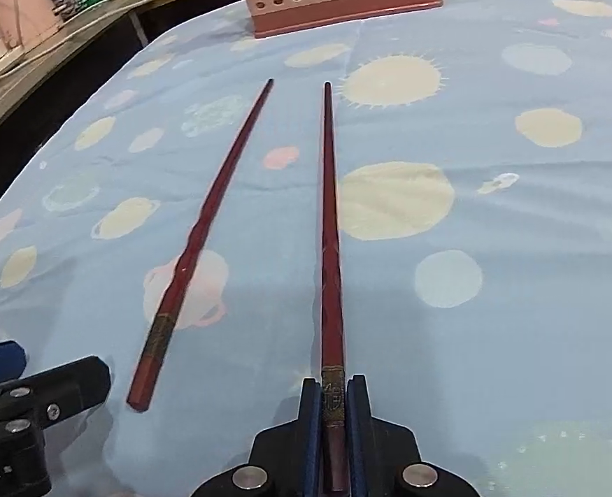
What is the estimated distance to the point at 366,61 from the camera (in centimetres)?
28.0

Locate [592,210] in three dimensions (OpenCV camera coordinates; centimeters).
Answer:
(11.3, -1.7, 14.5)

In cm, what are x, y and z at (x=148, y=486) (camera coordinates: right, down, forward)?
(-5.4, 7.8, 12.2)

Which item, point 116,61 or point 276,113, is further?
point 116,61

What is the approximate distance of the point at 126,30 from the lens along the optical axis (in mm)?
647

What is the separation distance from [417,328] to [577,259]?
6.5cm

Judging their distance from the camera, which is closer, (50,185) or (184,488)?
(184,488)

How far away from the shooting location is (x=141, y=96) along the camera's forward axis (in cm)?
36.7

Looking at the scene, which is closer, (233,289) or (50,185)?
(233,289)

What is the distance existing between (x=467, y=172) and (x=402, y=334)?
0.084 metres

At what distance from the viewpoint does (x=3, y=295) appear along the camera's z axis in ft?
0.738

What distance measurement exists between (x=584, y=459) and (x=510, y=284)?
0.212 feet

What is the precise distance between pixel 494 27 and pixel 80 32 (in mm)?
500

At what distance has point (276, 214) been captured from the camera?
0.637ft

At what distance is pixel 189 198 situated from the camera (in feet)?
0.738

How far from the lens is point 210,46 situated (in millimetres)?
417

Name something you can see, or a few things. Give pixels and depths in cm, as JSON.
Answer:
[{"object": "dark red wooden chopstick", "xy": [331, 263], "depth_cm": 16.2}, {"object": "worktop", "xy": [577, 250], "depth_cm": 13.6}]

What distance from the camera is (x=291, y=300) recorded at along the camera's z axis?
15.8 cm
